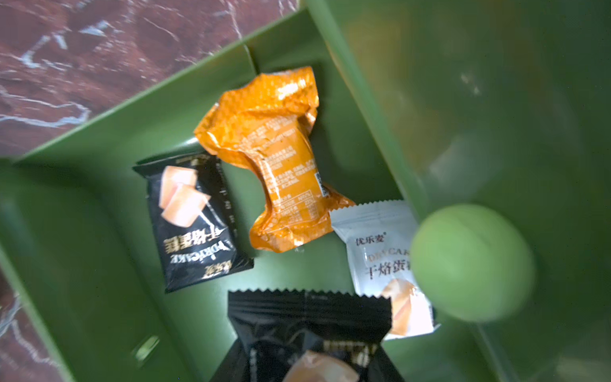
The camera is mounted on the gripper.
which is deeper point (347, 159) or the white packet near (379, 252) Point (347, 159), I'd say.
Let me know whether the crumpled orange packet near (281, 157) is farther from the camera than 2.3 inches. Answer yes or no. Yes.
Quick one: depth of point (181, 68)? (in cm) Approximately 17.1 centimetres.
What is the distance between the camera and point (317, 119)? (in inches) 6.6 inches, roughly.
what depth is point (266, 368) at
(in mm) Roughly 70 millimetres from the viewpoint.
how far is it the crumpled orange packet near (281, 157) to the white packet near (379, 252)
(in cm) approx 7.1 centimetres
